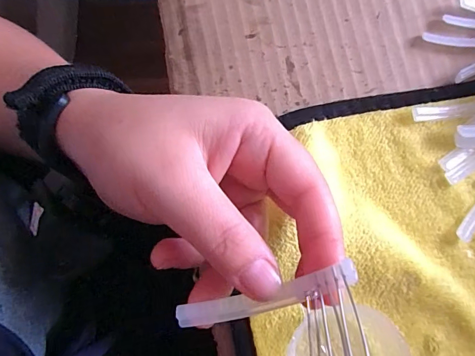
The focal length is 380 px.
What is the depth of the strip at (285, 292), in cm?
12.9
